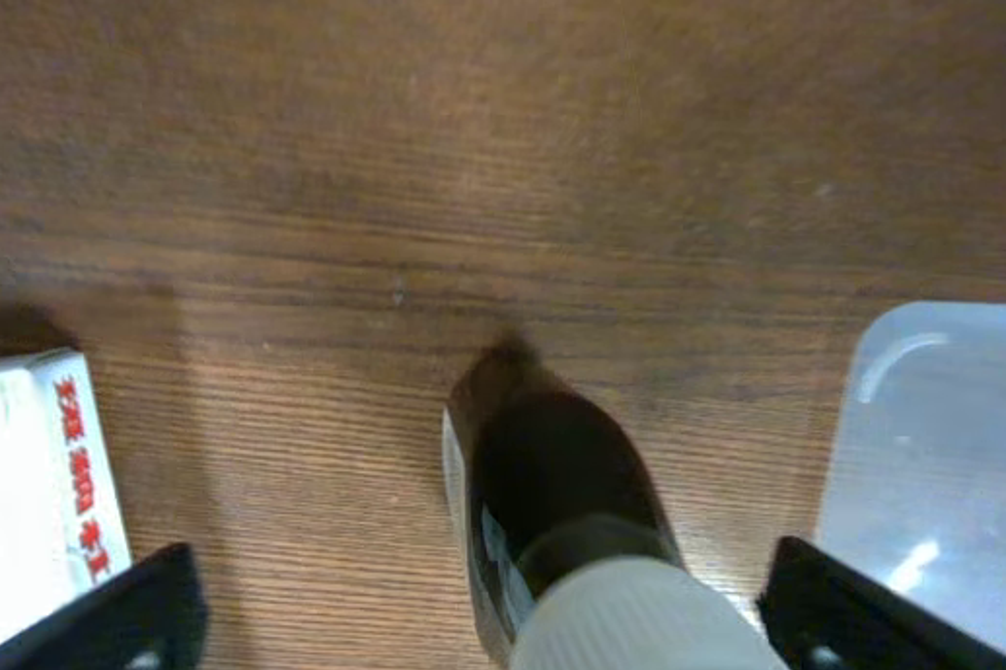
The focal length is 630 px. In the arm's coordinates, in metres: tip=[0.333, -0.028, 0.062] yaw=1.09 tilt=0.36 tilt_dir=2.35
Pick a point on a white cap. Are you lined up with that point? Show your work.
White cap: at (648, 639)
Spot straight below the gripper: (484, 576)
Gap right in the image ≈ 0.012 m
Gap up in the image ≈ 0.010 m, after correcting for the viewing angle (in raw pixels, the point is below the landing spot)
Image right, in the arm's axes = (cos(yaw), sin(yaw)) = (cos(1.09), sin(1.09)) = (0.462, 0.887)
Image up, in the arm's axes = (-sin(yaw), cos(yaw)) = (-0.887, 0.462)
Move = gap right · image right + gap up · image up = 0.012 · (0.462, 0.887) + 0.010 · (-0.887, 0.462) = (-0.003, 0.015) m
Goal = tip + move = (0.333, -0.028) + (-0.003, 0.015) = (0.330, -0.013) m
Distance to move = √((-0.003)² + 0.015²) = 0.015 m
Lined up (within 0.02 m)? 0.015 < 0.02, so yes
